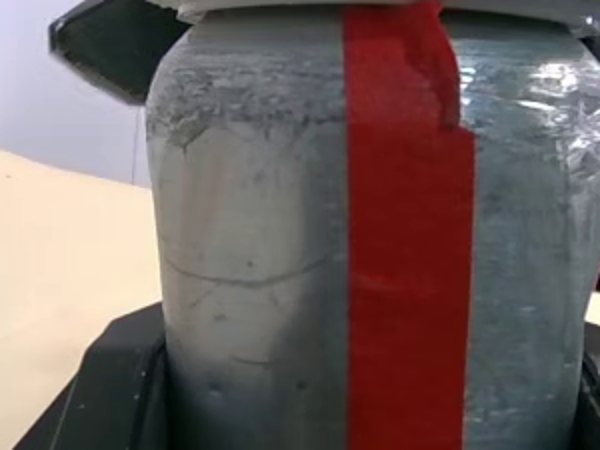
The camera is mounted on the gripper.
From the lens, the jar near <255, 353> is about 2.6 inches away.
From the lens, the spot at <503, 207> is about 2.5 inches away.
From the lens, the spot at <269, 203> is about 2.5 inches away.
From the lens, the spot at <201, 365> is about 2.8 inches away.
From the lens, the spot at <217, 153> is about 2.6 inches away.
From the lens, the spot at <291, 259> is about 2.5 inches away.
